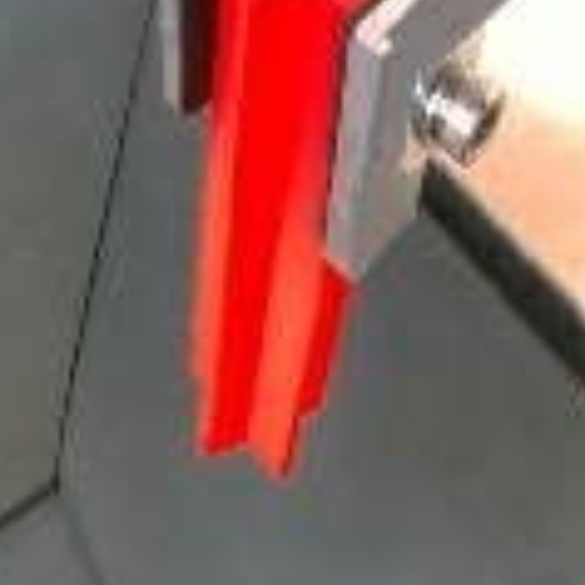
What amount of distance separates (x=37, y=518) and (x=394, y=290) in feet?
0.689

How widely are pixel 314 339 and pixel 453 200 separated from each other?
0.173 m

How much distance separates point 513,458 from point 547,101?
0.211m

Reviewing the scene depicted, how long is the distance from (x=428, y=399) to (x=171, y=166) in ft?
0.534

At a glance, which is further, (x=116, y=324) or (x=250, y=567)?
(x=116, y=324)

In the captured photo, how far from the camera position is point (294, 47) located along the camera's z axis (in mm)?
139

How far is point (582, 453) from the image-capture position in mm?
272

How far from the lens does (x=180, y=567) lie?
0.348 meters

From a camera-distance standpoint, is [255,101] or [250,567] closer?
[255,101]

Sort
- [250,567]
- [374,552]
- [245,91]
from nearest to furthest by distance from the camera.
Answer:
[245,91]
[374,552]
[250,567]

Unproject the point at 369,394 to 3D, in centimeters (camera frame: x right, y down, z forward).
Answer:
(3.0, 3.1, 31.5)

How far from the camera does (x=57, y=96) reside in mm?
393

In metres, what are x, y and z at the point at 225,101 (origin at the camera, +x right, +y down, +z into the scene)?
(-0.013, -0.027, 0.148)

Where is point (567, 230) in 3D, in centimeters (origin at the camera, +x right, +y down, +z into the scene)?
(14.5, -2.4, 42.2)

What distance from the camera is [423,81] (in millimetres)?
111

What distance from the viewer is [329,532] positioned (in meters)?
0.314

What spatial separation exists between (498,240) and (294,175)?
18.0 cm

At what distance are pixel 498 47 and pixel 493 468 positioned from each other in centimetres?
24.5

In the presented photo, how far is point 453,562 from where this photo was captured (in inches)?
11.34

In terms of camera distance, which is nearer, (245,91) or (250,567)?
(245,91)

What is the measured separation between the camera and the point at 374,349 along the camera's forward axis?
0.317m

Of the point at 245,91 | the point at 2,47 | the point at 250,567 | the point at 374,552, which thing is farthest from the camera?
the point at 2,47

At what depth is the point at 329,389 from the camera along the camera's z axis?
32.4 centimetres
